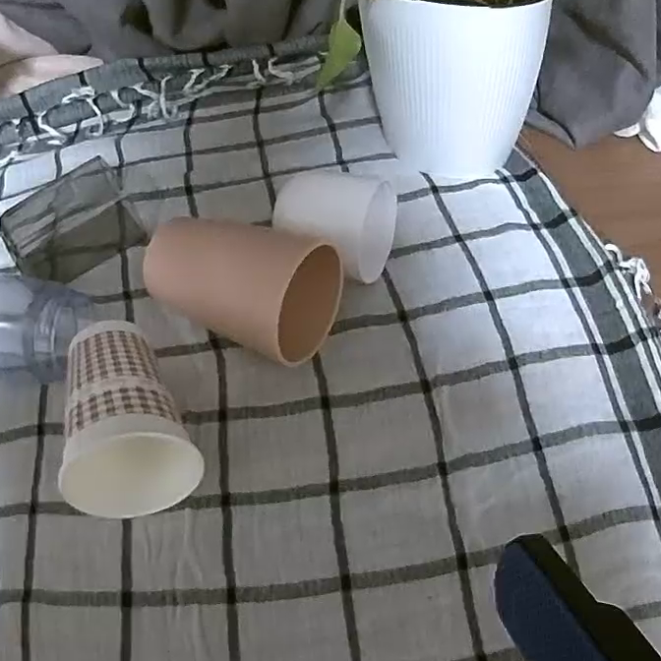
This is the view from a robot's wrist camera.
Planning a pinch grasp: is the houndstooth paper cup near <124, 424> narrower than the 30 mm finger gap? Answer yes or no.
No
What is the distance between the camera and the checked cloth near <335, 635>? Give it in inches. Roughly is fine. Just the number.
11
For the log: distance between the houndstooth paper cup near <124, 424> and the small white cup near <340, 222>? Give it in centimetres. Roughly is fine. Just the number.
17
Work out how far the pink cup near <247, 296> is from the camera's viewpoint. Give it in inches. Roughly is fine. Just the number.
13
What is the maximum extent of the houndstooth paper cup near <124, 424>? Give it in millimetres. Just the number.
102
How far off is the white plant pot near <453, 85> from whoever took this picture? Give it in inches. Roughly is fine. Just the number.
14
